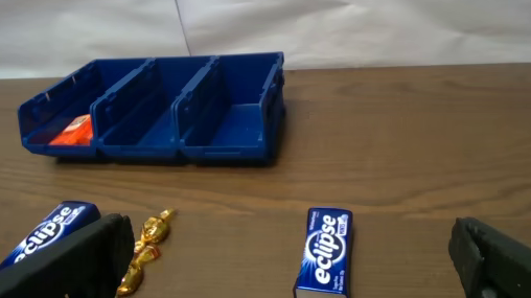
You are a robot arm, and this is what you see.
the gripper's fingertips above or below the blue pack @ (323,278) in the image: above
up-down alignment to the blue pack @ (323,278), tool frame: down: 14 cm
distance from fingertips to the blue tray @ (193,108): 33 cm
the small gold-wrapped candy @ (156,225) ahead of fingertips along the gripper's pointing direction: 15 cm
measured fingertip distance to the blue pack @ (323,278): 17 cm
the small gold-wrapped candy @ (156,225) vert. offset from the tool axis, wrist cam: down: 17 cm
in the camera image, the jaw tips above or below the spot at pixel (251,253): above
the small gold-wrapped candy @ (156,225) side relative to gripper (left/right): left
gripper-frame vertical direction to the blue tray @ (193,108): down
